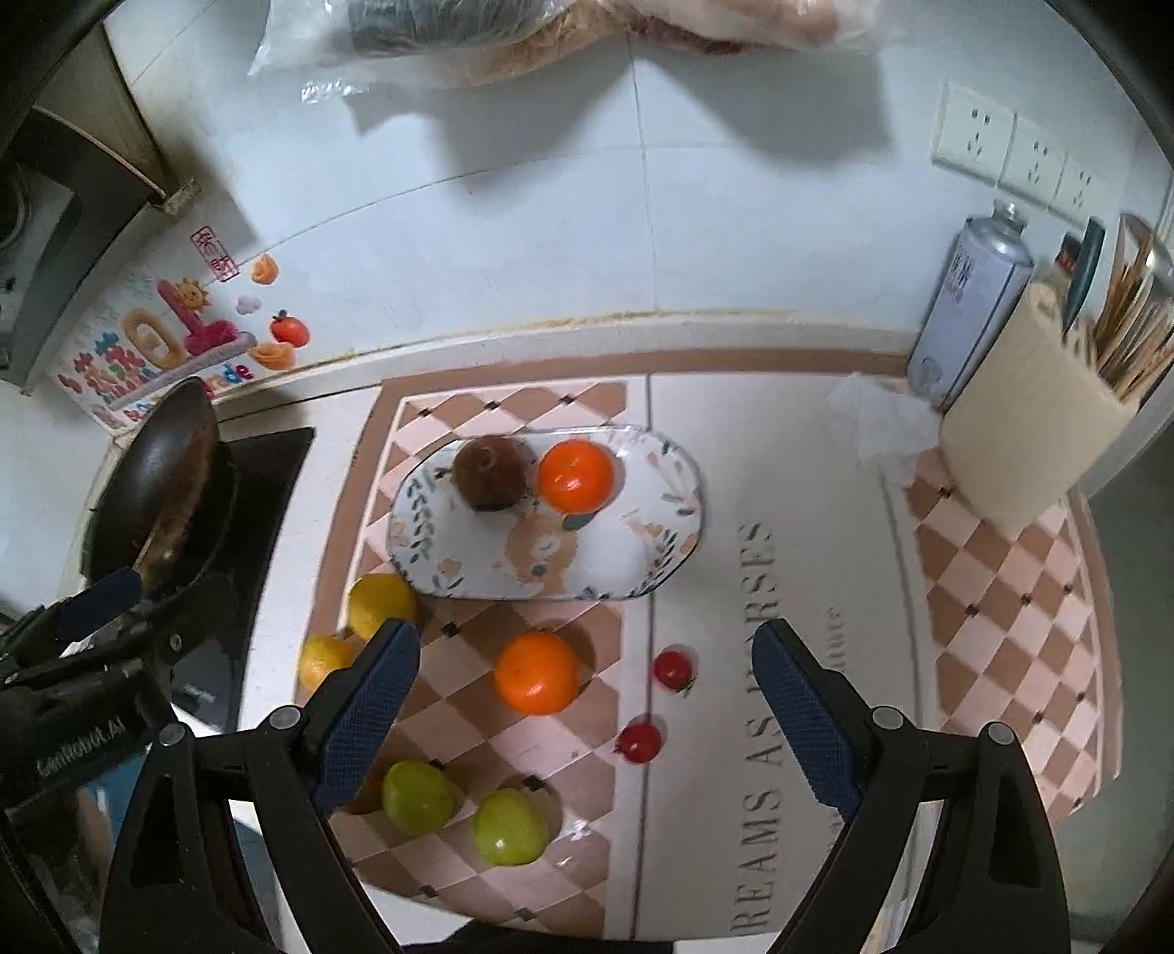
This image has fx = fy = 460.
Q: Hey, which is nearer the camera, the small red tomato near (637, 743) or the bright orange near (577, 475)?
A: Should be the small red tomato.
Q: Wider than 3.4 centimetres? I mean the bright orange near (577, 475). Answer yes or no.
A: Yes
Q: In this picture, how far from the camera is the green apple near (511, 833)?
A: Maybe 23.8 centimetres.
